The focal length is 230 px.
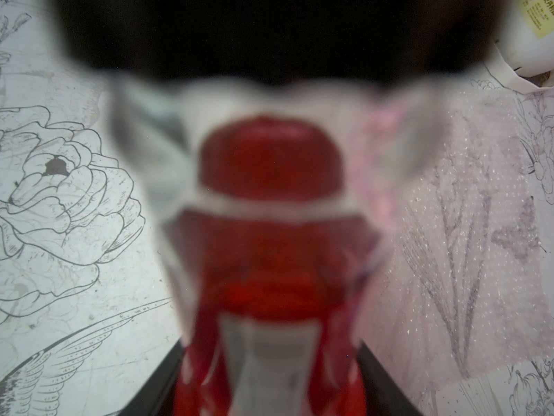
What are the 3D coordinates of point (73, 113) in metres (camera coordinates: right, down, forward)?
(-0.156, -0.067, 0.172)

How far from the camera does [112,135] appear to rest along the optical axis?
178 millimetres

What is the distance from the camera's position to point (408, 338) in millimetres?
237

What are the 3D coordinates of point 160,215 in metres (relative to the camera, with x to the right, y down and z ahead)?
(-0.085, 0.005, 0.166)

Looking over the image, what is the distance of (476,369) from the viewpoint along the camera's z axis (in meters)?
0.26

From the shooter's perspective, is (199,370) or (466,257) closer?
(199,370)

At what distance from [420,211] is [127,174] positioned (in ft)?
0.94

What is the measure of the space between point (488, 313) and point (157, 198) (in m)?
0.36

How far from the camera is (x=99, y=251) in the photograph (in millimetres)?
168

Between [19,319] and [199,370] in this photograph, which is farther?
[19,319]

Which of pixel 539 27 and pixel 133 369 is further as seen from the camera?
pixel 539 27

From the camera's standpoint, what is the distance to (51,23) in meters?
0.17

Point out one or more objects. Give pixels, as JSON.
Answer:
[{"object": "wine bottle", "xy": [270, 202]}]

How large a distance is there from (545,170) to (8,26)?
0.59m

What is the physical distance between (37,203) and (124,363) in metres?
0.12

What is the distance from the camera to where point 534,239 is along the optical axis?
30.6 cm

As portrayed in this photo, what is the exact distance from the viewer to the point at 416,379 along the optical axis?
23.5cm

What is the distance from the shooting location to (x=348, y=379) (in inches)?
3.38
